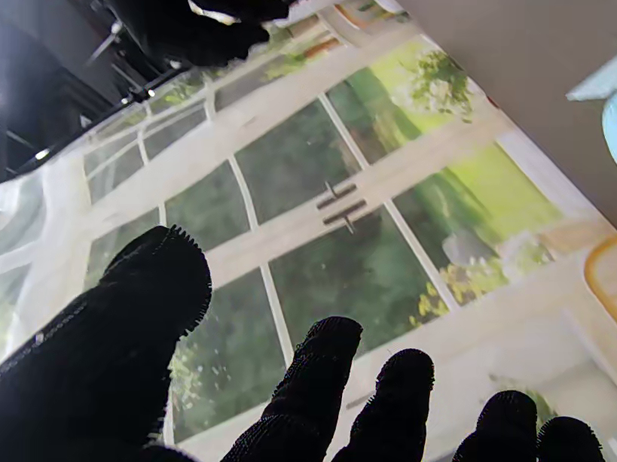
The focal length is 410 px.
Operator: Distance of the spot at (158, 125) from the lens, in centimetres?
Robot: 98.2 cm
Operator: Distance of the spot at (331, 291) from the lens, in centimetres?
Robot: 56.1 cm
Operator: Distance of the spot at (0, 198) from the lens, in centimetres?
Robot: 111.8 cm
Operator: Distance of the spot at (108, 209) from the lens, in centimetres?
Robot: 88.5 cm
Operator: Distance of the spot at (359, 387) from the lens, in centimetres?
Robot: 47.5 cm
